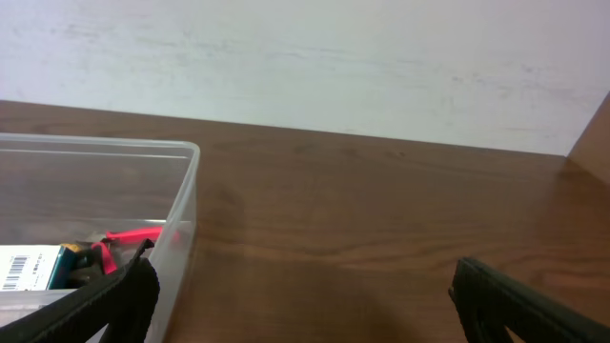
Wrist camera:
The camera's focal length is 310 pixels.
Query: How far must the end effector move forward until its tips are level with the container at 88,186? Round it.
Result: 0.23 metres
Query: Is the container at 88,186 rightward of where the gripper currently is?
Result: no
